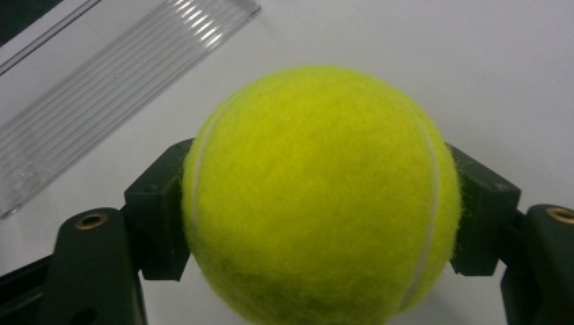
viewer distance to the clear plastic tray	24 cm
